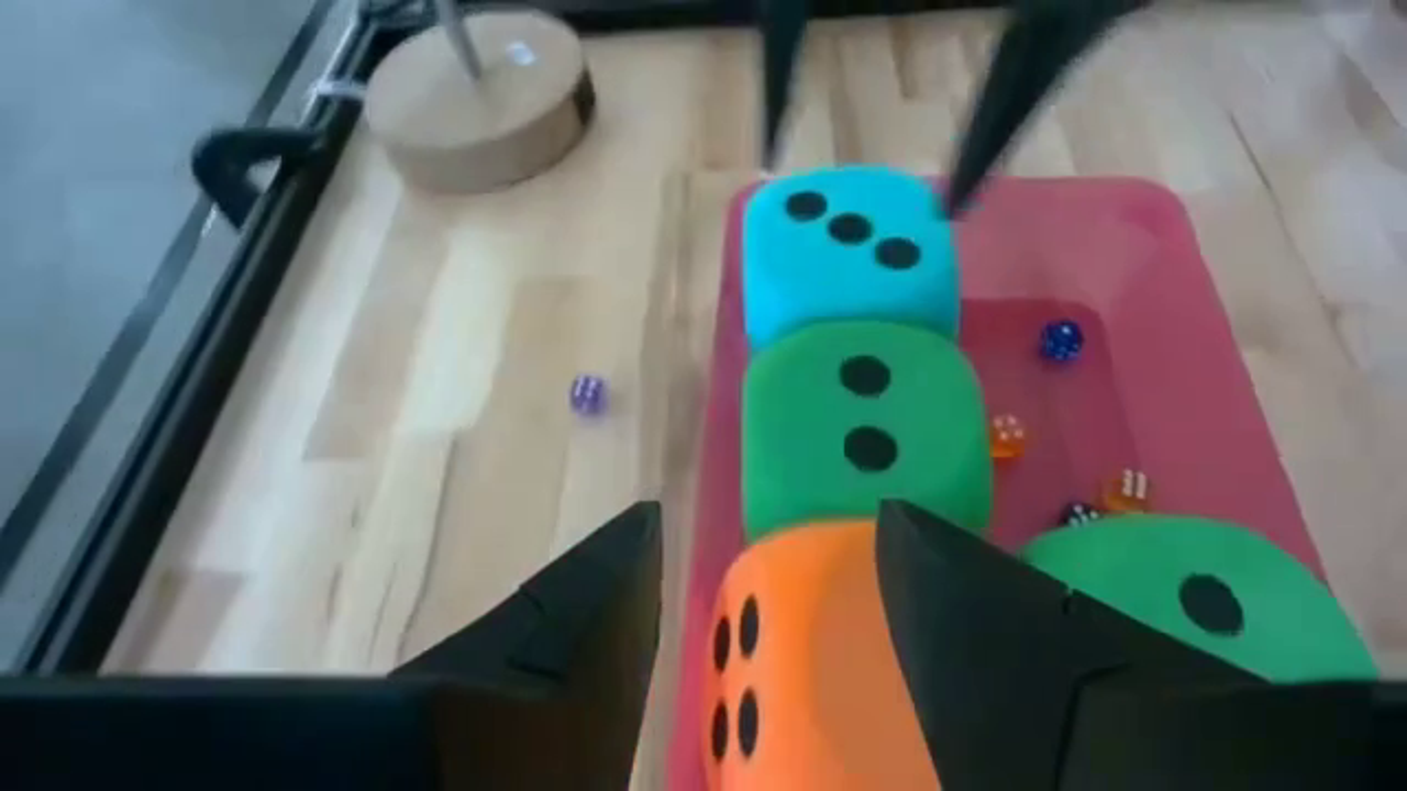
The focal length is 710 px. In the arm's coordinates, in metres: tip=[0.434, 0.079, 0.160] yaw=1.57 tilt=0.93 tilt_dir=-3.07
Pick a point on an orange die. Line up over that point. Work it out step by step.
Orange die: at (807, 710)
Spot straight below the gripper: (786, 652)
Error right in the picture ~ 0.004 m
Error up in the picture ~ -0.013 m
Picture right, in the arm's axes = (cos(yaw), sin(yaw)) = (cos(1.57), sin(1.57)) = (0.001, 1.000)
Picture up, in the arm's axes = (-sin(yaw), cos(yaw)) = (-1.000, 0.001)
Move = error right * picture right + error up * picture up = 0.004 * (0.001, 1.000) + (-0.013) * (-1.000, 0.001) = (0.013, 0.004) m
Target = tip + move = (0.434, 0.079) + (0.013, 0.004) = (0.447, 0.083) m
Distance to move = sqrt(0.013**2 + 0.004**2) = 0.014 m
Lined up to begin with (within 0.02 m)? 0.014 < 0.02, so yes
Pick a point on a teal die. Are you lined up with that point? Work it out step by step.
Teal die: at (847, 231)
Spot straight below the gripper: (786, 652)
Error right in the picture ~ 0.033 m
Error up in the picture ~ 0.158 m
Picture right, in the arm's axes = (cos(yaw), sin(yaw)) = (cos(1.57), sin(1.57)) = (0.001, 1.000)
Picture up, in the arm's axes = (-sin(yaw), cos(yaw)) = (-1.000, 0.001)
Move = error right * picture right + error up * picture up = 0.033 * (0.001, 1.000) + 0.158 * (-1.000, 0.001) = (-0.158, 0.033) m
Target = tip + move = (0.434, 0.079) + (-0.158, 0.033) = (0.276, 0.112) m
Distance to move = sqrt((-0.158)**2 + 0.033**2) = 0.161 m
Lined up (within 0.02 m)? 0.161 >= 0.02, so no
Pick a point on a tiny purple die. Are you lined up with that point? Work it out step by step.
Tiny purple die: at (588, 385)
Spot straight below the gripper: (786, 652)
Error right in the picture ~ -0.084 m
Error up in the picture ~ 0.143 m
Picture right, in the arm's axes = (cos(yaw), sin(yaw)) = (cos(1.57), sin(1.57)) = (0.001, 1.000)
Picture up, in the arm's axes = (-sin(yaw), cos(yaw)) = (-1.000, 0.001)
Move = error right * picture right + error up * picture up = -0.084 * (0.001, 1.000) + 0.143 * (-1.000, 0.001) = (-0.143, -0.084) m
Target = tip + move = (0.434, 0.079) + (-0.143, -0.084) = (0.291, -0.005) m
Distance to move = sqrt((-0.143)**2 + (-0.084)**2) = 0.166 m
Lined up (within 0.02 m)? 0.166 >= 0.02, so no
